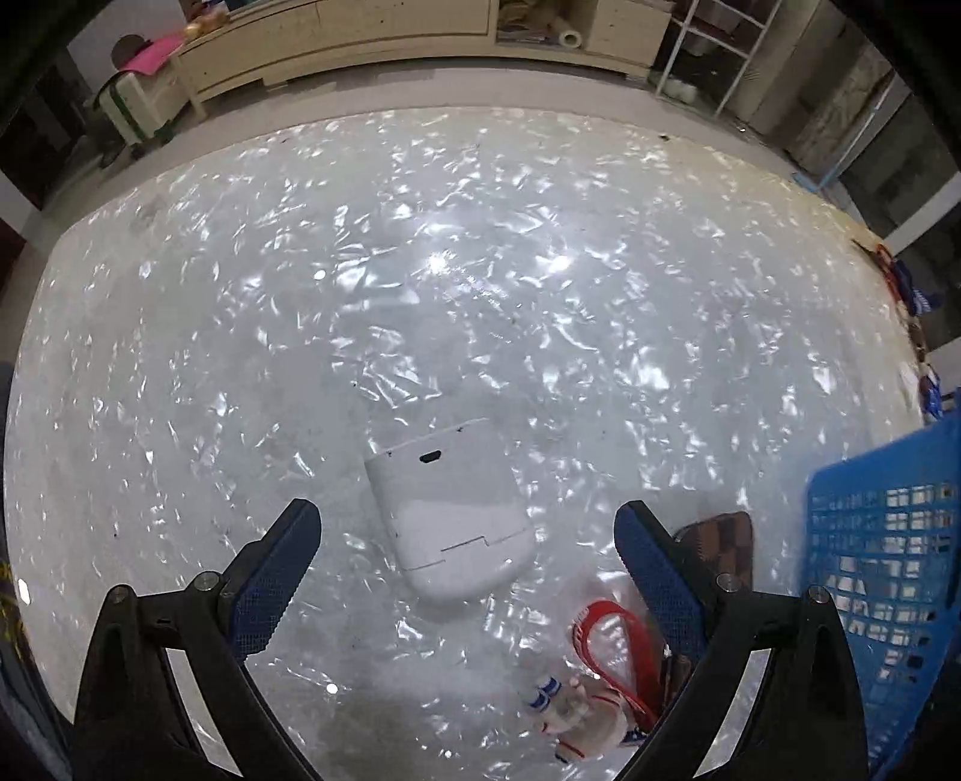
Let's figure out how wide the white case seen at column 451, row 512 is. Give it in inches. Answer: 1.9 in
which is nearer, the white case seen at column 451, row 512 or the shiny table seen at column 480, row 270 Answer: the white case
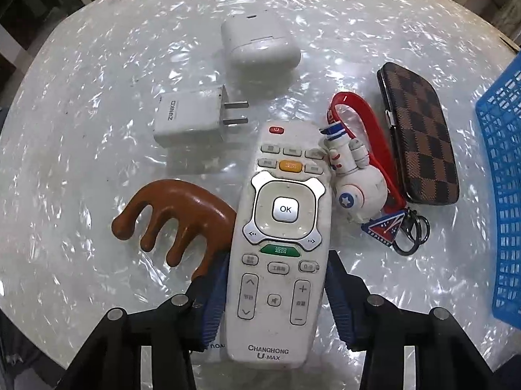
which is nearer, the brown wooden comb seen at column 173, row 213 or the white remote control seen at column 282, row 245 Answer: the white remote control
